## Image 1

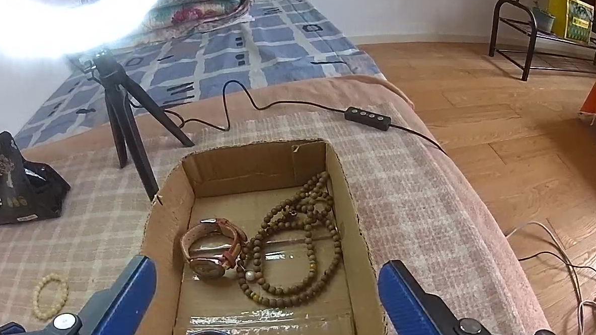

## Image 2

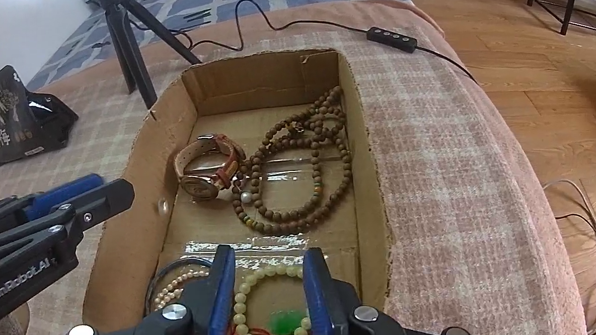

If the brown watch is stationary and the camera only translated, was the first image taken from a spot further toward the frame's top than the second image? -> yes
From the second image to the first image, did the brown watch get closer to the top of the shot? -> no
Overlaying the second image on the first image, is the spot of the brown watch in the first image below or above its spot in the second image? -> below
